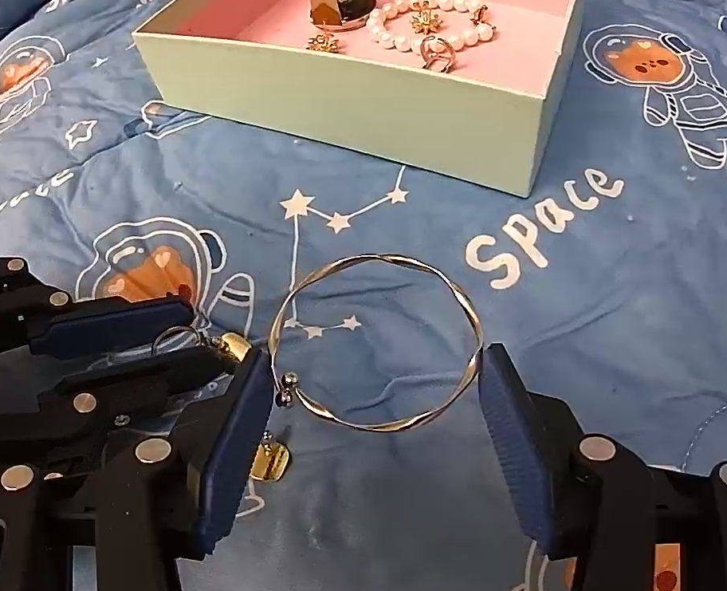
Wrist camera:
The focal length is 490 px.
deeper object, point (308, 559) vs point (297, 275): point (297, 275)
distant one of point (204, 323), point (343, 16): point (343, 16)
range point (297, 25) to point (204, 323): 7.7 inches
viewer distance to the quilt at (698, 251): 6.0 inches
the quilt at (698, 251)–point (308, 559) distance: 6.7 inches
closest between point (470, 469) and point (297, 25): point (470, 469)
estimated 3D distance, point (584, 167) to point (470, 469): 5.0 inches
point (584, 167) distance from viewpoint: 7.1 inches
